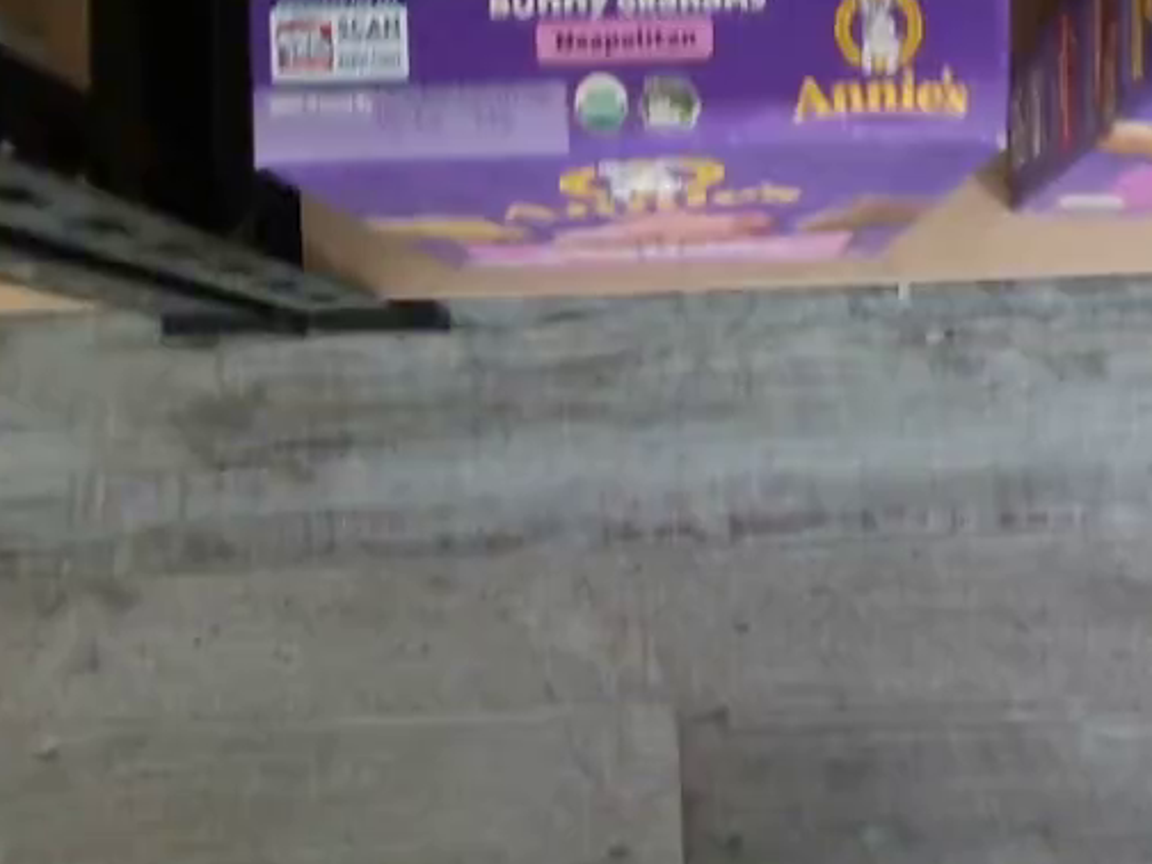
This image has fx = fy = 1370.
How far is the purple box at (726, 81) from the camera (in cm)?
24.5
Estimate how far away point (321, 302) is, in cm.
45.7
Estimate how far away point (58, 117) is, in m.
0.31
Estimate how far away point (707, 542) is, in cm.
51.5
